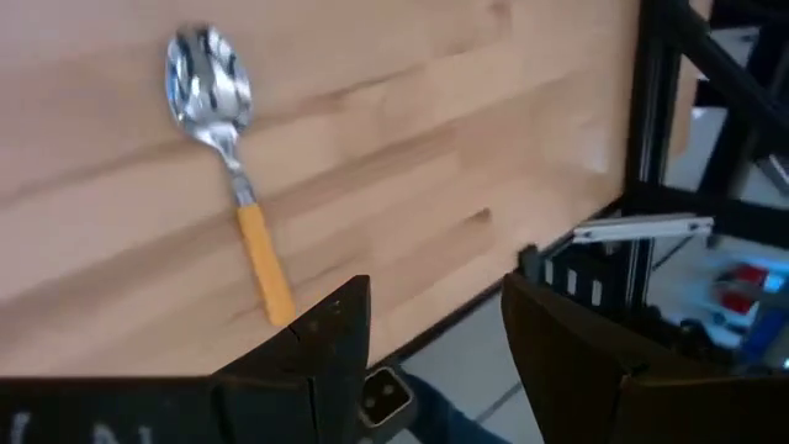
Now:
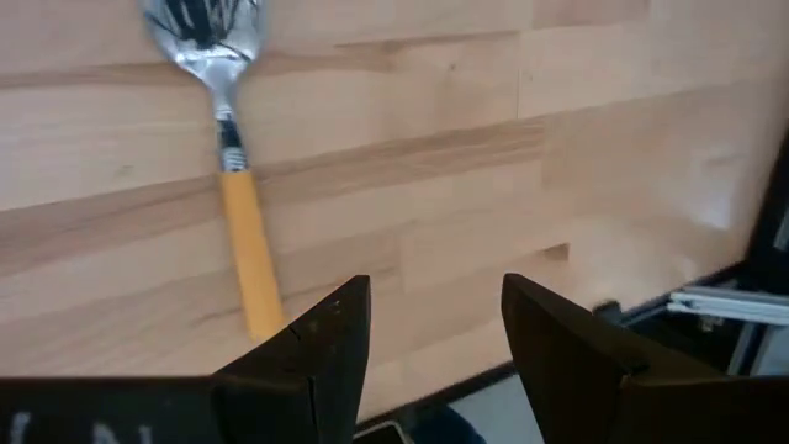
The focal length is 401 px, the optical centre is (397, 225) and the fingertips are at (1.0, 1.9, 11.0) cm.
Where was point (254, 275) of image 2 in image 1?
[270, 277]
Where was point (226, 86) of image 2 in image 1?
[231, 146]
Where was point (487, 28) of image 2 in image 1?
[403, 67]
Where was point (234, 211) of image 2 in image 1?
[249, 234]
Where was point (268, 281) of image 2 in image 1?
[280, 280]
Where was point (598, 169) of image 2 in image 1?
[500, 149]
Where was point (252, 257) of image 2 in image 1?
[266, 266]
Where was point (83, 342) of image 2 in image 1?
[151, 350]
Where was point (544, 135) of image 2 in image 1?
[456, 133]
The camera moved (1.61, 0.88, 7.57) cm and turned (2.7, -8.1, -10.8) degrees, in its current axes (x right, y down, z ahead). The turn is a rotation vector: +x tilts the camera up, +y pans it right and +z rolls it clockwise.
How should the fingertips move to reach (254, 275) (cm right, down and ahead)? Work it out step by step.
Same point in image 1: (270, 277)
Lens distortion: small
With the camera's turn undone = (270, 277) rotated by (-2.7, 8.1, 10.8) degrees = (320, 275)
Parallax in x = 320 - 254 = 66 px
Pixels from centre = 320 - 397 = -77 px
Depth = (focal length * move right - pixels from centre * move ahead) / parallax = (401 * 1.61 - (-77) * 7.57) / 66 = (645.61 - (-582.89)) / 66 = 1228.5 / 66 = 18.6 cm
Right of the camera = (x - centre x) * depth / focal length = (254 - 397) * 18.6 / 401 = -6.6 cm
Down from the camera = (y - centre y) * depth / focal length = (275 - 225) * 18.6 / 401 = 2.3 cm
From the fingertips = (right, down, depth) - fingertips = (-6.6, 2.3, 18.6) - (1.0, 1.9, 11.0) = (-7.6, 0.4, 7.6) cm
Would closing now pinch that exact spot? no
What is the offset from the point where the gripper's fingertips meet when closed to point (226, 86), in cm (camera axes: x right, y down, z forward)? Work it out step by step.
Same point in image 1: (231, 146)
Lens distortion: small
With the camera's turn undone = (231, 146) rotated by (-2.7, 8.1, 10.8) degrees = (310, 145)
Parallax in x = 310 - 226 = 84 px
Pixels from centre = 310 - 397 = -87 px
Depth = (focal length * move right - pixels from centre * move ahead) / parallax = (401 * 1.61 - (-87) * 7.57) / 84 = (645.61 - (-658.59)) / 84 = 1304.2 / 84 = 15.5 cm
Right of the camera = (x - centre x) * depth / focal length = (226 - 397) * 15.5 / 401 = -6.6 cm
Down from the camera = (y - centre y) * depth / focal length = (86 - 225) * 15.5 / 401 = -5.4 cm
From the fingertips = (right, down, depth) - fingertips = (-6.6, -5.4, 15.5) - (1.0, 1.9, 11.0) = (-7.6, -7.3, 4.5) cm
Would closing now pinch that exact spot? no
